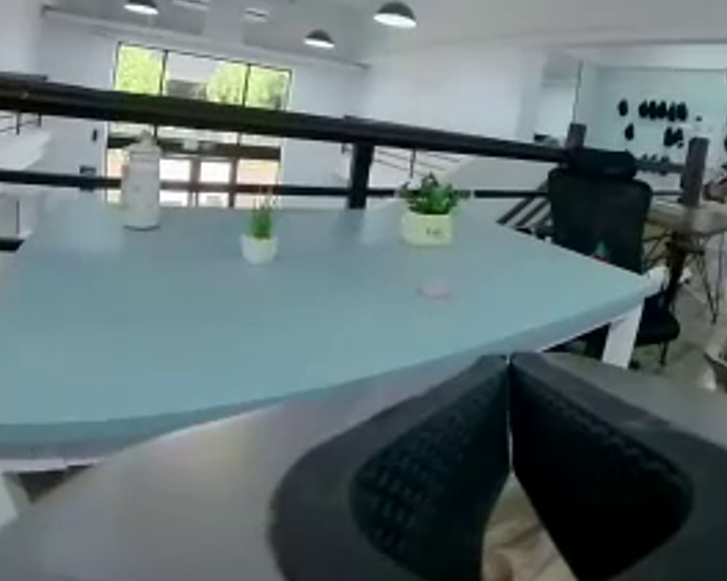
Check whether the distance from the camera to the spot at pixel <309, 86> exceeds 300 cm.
yes
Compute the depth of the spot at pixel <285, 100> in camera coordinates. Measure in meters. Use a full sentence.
The estimated depth of the spot at pixel <285, 100> from the camera is 6.47 m.
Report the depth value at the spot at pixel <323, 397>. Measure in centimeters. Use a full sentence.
The depth of the spot at pixel <323, 397> is 49 cm.
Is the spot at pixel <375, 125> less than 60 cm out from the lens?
no
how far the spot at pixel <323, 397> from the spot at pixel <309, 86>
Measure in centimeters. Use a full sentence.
The spot at pixel <323, 397> and the spot at pixel <309, 86> are 677 cm apart.
